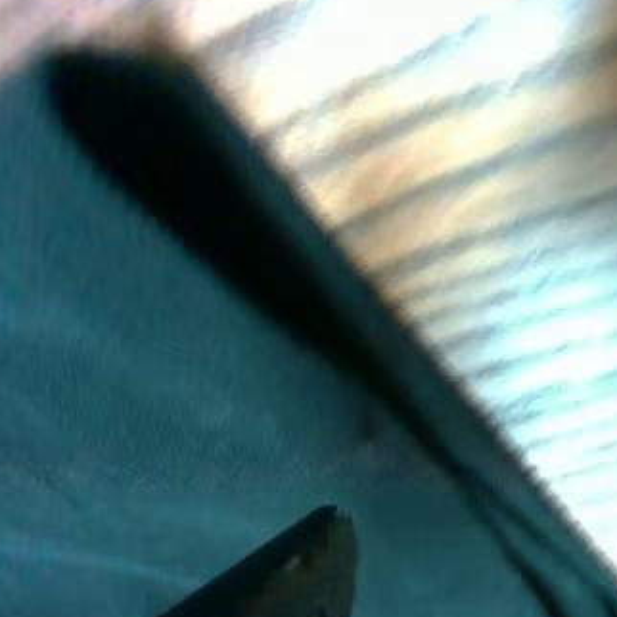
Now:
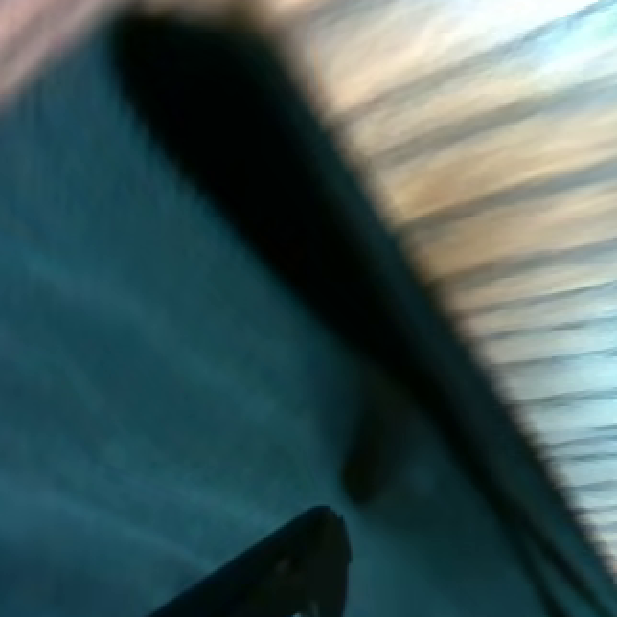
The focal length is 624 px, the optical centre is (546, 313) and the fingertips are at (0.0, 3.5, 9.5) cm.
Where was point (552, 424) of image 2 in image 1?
[495, 390]
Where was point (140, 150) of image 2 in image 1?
[85, 180]
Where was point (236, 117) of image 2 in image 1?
[165, 143]
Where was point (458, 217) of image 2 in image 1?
[384, 213]
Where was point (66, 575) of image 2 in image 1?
out of view
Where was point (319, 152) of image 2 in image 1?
[249, 167]
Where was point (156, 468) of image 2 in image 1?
[117, 484]
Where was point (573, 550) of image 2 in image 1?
[533, 510]
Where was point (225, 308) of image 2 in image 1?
[177, 321]
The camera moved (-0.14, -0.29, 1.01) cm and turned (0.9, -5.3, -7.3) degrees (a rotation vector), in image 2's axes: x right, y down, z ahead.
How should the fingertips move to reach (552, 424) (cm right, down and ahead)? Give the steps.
Same point in image 1: (495, 390)
Lens distortion: small
Corrected for the turn = (495, 390) rotated by (-0.9, 5.3, 7.3) degrees = (543, 396)
Disparity in y = 396 - 424 = -28 px
Pixels from centre = 396 - 313 = 83 px
Depth = (focal length * move down - pixels from centre * move ahead) / disparity = (624 * (-0.29) - 83 * 1.01) / (-28) = (-180.96 - 83.83) / (-28) = -264.79 / (-28) = 9.5 cm
Right of the camera = (x - centre x) * depth / focal length = (552 - 546) * 9.5 / 624 = 0.1 cm
Down from the camera = (y - centre y) * depth / focal length = (424 - 313) * 9.5 / 624 = 1.7 cm
Offset = (right, down, depth) - fingertips = (0.1, 1.7, 9.5) - (0.0, 3.5, 9.5) = (0.1, -1.8, 0.0) cm
Between the fingers? maybe
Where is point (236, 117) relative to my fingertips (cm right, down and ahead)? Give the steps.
Same point in image 1: (165, 143)
Lens distortion: small
Corrected for the turn = (165, 143) rotated by (-0.9, 5.3, 7.3) degrees = (264, 120)
Disparity in x = 264 - 236 = 28 px
Pixels from centre = 264 - 546 = -282 px
Depth = (focal length * move right - pixels from centre * move ahead) / disparity = (624 * (-0.14) - (-282) * 1.01) / 28 = (-87.36 - (-284.82)) / 28 = 197.46 / 28 = 7.1 cm
Right of the camera = (x - centre x) * depth / focal length = (236 - 546) * 7.1 / 624 = -3.5 cm
Down from the camera = (y - centre y) * depth / focal length = (117 - 313) * 7.1 / 624 = -2.2 cm
Offset = (right, down, depth) - fingertips = (-3.5, -2.2, 7.1) - (0.0, 3.5, 9.5) = (-3.5, -5.7, -2.4) cm
Between the fingers? no
